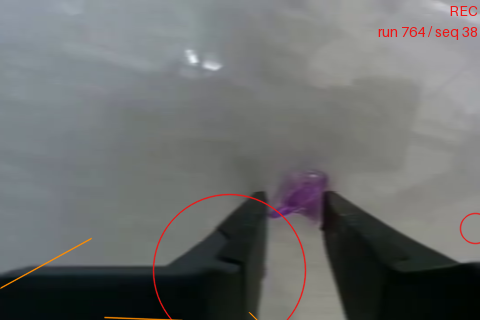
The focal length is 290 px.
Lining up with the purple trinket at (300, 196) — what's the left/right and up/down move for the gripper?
left 0.1 centimetres; up 0.9 centimetres
